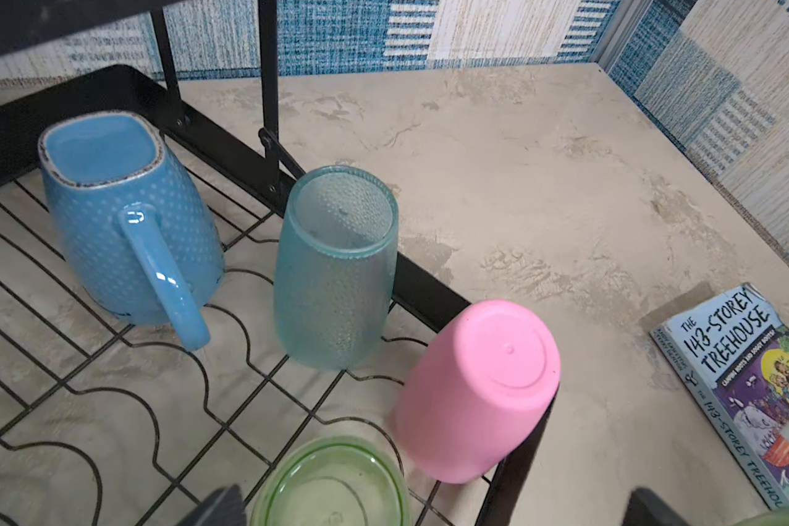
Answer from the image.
Operator: will need to grip the grey-teal cup seen at (334, 270), how wide is it
Use inches.
Robot: 2.6 in
Operator: Not the length, the width: how wide is the opaque pink cup seen at (479, 392), in inches?
Robot: 2.7 in
Operator: How long would the grey-teal cup seen at (334, 270) be if I held it up to a ruler, in inches?
Robot: 5.0 in
Operator: How far does the blue mug seen at (126, 217) lie from the point of view of this shot, in inches?
Robot: 8.1 in
